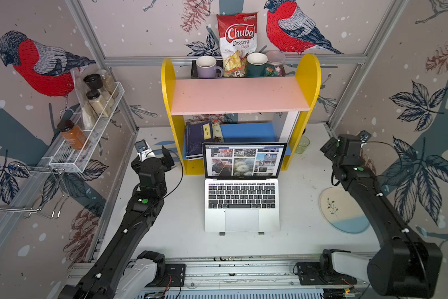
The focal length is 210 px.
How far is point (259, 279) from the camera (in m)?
0.738
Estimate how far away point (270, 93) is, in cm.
78.3
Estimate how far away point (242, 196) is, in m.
0.854
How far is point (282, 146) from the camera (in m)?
0.736
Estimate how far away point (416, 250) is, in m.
0.397
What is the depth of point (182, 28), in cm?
87.2
